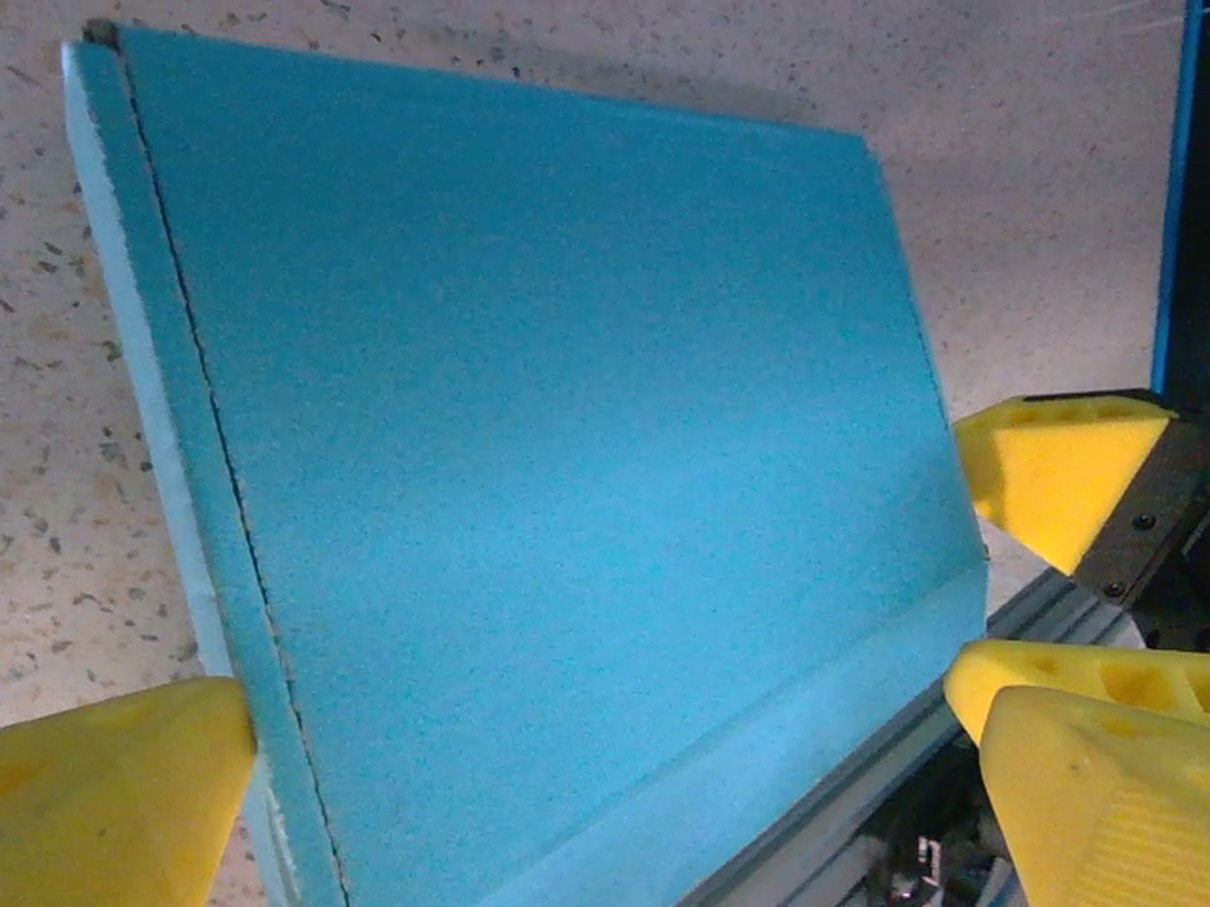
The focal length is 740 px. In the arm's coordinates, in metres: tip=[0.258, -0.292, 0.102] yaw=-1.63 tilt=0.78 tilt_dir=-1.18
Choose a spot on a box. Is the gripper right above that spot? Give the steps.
Box: at (549, 473)
Going straight down, the gripper lands at: (499, 654)
Gap right in the picture ≈ 0.015 m
Gap up in the picture ≈ 0.026 m
Picture right, in the arm's axes = (cos(yaw), sin(yaw)) = (cos(-1.63), sin(-1.63)) = (-0.059, -0.998)
Picture up, in the arm's axes = (-sin(yaw), cos(yaw)) = (0.998, -0.059)
Move = gap right × picture right + gap up × picture up = 0.015 × (-0.059, -0.998) + 0.026 × (0.998, -0.059) = (0.025, -0.017) m
Target = tip + move = (0.258, -0.292) + (0.025, -0.017) = (0.283, -0.309) m
Distance to move = √(0.025² + (-0.017)²) = 0.030 m
Lined up (within 0.02 m)? 0.030 ≥ 0.02, so no
